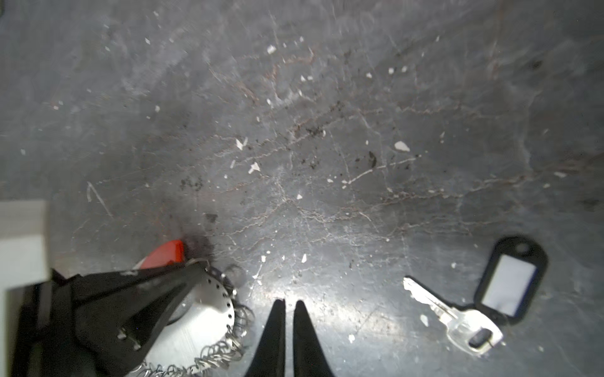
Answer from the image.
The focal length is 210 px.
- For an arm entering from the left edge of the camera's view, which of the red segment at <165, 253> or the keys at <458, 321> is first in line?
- the red segment
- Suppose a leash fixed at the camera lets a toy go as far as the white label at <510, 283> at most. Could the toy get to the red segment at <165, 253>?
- no
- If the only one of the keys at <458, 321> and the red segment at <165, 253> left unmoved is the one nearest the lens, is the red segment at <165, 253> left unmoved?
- no
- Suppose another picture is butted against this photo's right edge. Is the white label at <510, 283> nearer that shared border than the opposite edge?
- yes
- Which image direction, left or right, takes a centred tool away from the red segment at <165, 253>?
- right
